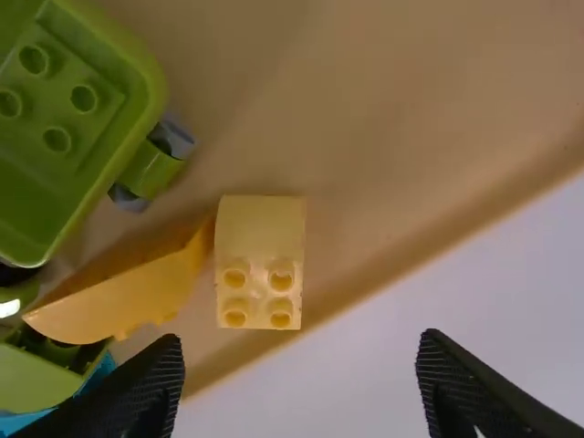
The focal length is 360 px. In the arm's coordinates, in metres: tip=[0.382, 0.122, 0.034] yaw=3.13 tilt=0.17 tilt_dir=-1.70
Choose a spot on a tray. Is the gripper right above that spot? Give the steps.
Tray: pixel (418, 118)
Where the gripper would land: (299, 290)
Error right in the image ≈ 0.044 m
Error up in the image ≈ 0.060 m
Image right, in the arm's axes = (cos(yaw), sin(yaw)) = (cos(3.13), sin(3.13)) = (-1.000, 0.012)
Image up, in the arm's axes = (-sin(yaw), cos(yaw)) = (-0.012, -1.000)
Move = error right * image right + error up * image up = 0.044 * (-1.000, 0.012) + 0.060 * (-0.012, -1.000) = (-0.045, -0.059) m
Goal = tip + move = (0.382, 0.122) + (-0.045, -0.059) = (0.337, 0.063) m
Length of the move = sqrt((-0.045)^2 + (-0.059)^2) = 0.074 m
Lined up (within 0.02 m)? 0.074 >= 0.02, so no
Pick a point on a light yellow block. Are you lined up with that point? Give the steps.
Light yellow block: pixel (258, 228)
Where the gripper would land: (299, 290)
Error right in the image ≈ -0.014 m
Error up in the image ≈ 0.022 m
Image right, in the arm's axes = (cos(yaw), sin(yaw)) = (cos(3.13), sin(3.13)) = (-1.000, 0.012)
Image up, in the arm's axes = (-sin(yaw), cos(yaw)) = (-0.012, -1.000)
Move = error right * image right + error up * image up = -0.014 * (-1.000, 0.012) + 0.022 * (-0.012, -1.000) = (0.014, -0.022) m
Goal = tip + move = (0.382, 0.122) + (0.014, -0.022) = (0.396, 0.100) m
Length of the move = sqrt(0.014^2 + (-0.022)^2) = 0.026 m
Lined up (within 0.02 m)? 0.026 >= 0.02, so no
